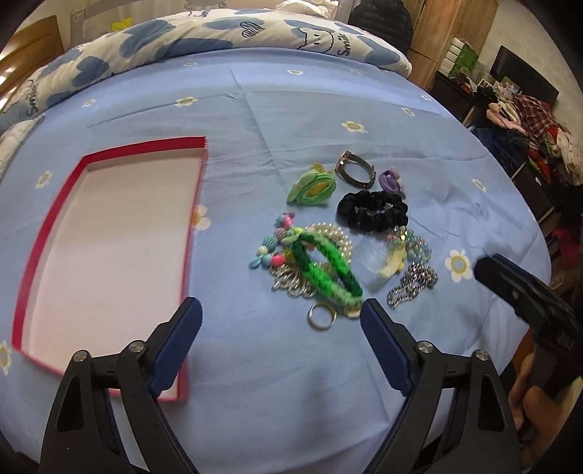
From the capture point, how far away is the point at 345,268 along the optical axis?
185 mm

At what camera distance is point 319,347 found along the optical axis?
16.4 centimetres

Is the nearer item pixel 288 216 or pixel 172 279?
pixel 172 279

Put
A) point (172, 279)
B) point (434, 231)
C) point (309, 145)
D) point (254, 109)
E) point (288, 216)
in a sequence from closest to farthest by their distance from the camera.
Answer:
point (172, 279)
point (288, 216)
point (434, 231)
point (309, 145)
point (254, 109)

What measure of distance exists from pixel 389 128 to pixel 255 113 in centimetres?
28.3

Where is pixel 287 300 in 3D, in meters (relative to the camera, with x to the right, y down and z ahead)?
(0.005, 0.051, 0.184)

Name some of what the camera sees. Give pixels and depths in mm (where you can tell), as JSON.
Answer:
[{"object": "shallow red-rimmed box", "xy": [47, 233]}, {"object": "watch", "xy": [355, 168], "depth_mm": 301}, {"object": "purple hair tie", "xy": [392, 179]}, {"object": "black scrunchie", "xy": [372, 209], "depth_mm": 241}, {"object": "bed", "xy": [328, 365], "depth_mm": 155}, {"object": "rolled white-and-blue quilt", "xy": [226, 40]}]

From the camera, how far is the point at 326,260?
20.3 cm

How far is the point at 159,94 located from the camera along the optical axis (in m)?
0.367

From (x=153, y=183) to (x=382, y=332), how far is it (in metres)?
0.275

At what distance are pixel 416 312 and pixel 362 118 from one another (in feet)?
1.285

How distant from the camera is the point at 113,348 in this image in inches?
5.30

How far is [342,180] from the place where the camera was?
28.1 cm

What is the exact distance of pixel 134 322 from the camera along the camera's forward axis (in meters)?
0.152

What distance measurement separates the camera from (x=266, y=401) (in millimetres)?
134

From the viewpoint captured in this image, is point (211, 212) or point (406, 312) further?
point (211, 212)

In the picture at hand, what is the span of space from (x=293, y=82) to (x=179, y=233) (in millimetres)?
477

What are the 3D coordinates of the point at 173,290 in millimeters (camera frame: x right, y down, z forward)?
(-92, 43, 174)
